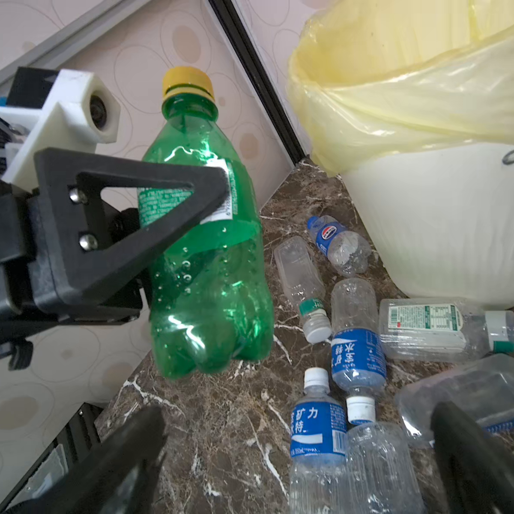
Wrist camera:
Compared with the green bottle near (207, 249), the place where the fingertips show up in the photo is lower.
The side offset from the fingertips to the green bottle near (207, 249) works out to 0.042 m to the left.
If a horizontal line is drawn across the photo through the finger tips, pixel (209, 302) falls above it.
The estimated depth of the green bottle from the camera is 0.141 m.
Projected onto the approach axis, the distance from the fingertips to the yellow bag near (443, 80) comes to 0.114 m.
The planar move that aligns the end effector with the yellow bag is 0.080 m to the right and 0.096 m up.
